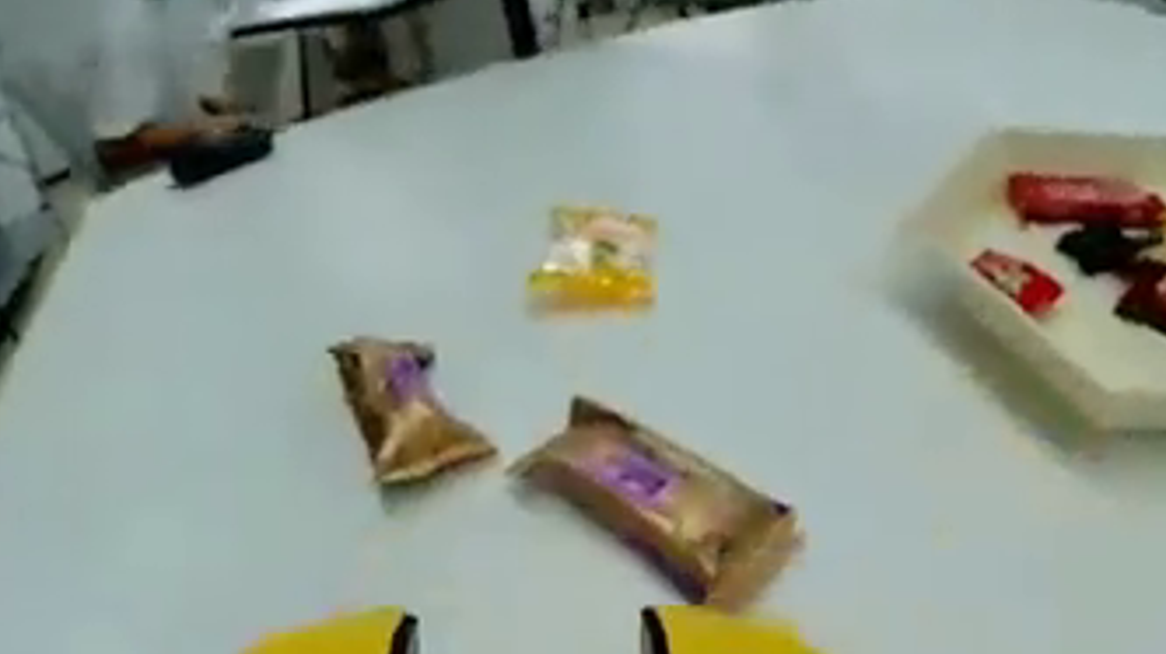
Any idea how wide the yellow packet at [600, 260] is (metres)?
0.047

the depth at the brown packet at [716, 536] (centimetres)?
17.6

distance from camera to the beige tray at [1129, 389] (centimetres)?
15.7

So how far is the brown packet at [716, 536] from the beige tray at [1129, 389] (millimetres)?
128

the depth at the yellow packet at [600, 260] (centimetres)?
31.3

